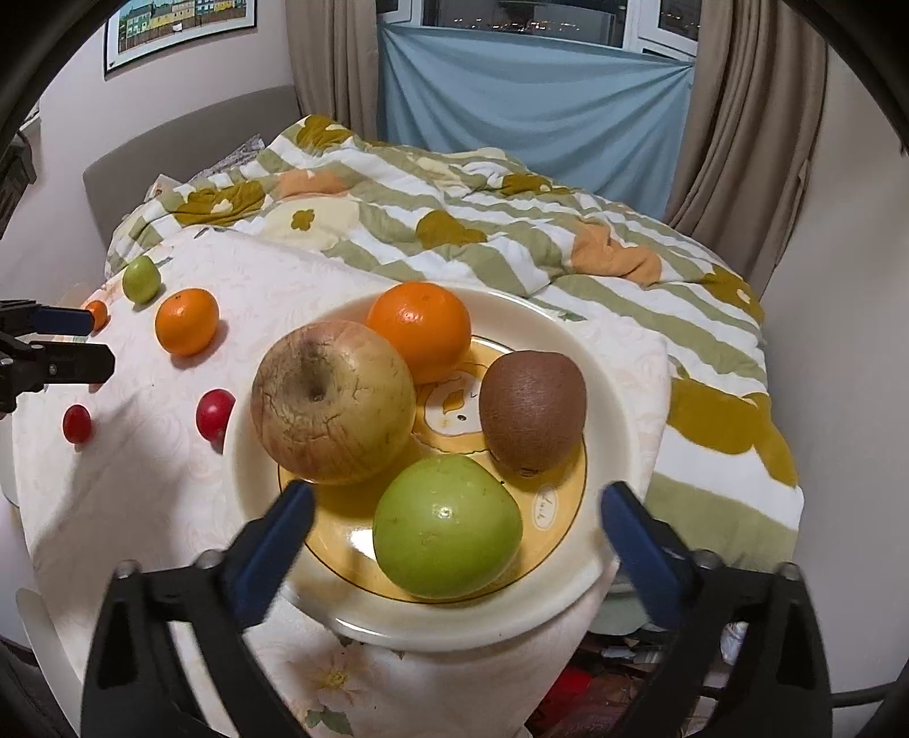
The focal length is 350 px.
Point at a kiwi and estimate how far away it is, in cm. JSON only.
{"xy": [534, 412], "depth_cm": 14.9}
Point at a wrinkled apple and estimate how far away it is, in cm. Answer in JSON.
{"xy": [333, 401], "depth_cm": 12.2}
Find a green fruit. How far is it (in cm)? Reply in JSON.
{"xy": [446, 525], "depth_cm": 10.5}
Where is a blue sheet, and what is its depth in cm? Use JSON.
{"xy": [534, 97], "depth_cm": 97.5}
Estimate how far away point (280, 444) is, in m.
0.12
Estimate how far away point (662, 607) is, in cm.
6.1
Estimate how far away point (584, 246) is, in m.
0.64
